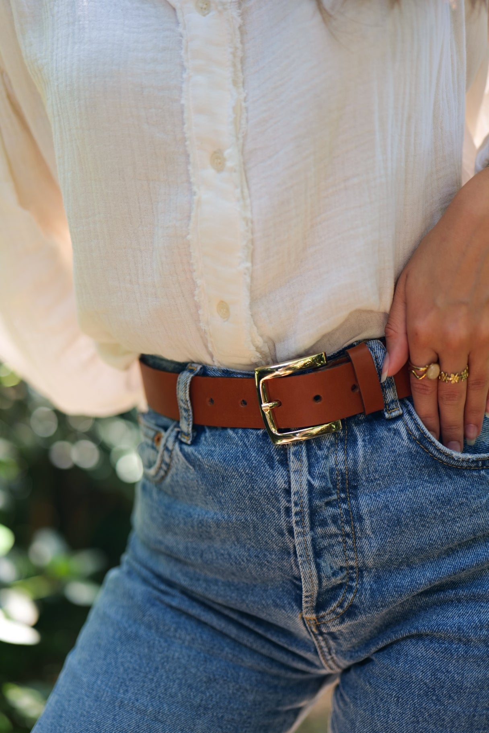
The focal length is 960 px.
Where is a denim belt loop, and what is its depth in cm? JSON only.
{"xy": [388, 384], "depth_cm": 63.8}
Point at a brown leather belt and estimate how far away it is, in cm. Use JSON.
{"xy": [280, 394], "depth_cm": 63.2}
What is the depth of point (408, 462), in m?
0.63
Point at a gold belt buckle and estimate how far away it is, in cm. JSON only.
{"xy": [276, 403], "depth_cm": 63.3}
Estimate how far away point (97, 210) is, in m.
0.66
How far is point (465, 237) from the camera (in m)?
0.61
